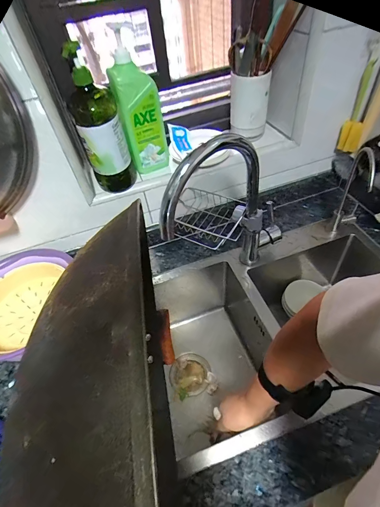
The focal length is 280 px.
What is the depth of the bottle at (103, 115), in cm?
57.7
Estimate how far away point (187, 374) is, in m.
0.755
